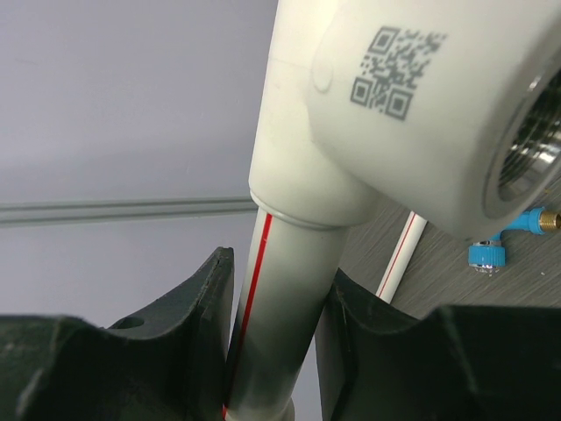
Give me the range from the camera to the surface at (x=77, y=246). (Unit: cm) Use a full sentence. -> The surface at (x=77, y=246) sits 59cm from the camera.
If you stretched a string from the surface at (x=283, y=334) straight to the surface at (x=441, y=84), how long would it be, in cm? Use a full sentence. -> Taking depth into account, the surface at (x=283, y=334) and the surface at (x=441, y=84) are 8cm apart.
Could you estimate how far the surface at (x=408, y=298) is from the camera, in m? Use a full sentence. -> Seen from the camera, the surface at (x=408, y=298) lies at a depth of 0.52m.
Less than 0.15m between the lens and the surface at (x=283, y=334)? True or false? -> True
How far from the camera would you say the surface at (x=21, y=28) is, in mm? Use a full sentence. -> The distance from the camera to the surface at (x=21, y=28) is 401mm.
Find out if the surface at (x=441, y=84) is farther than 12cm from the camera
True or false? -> False
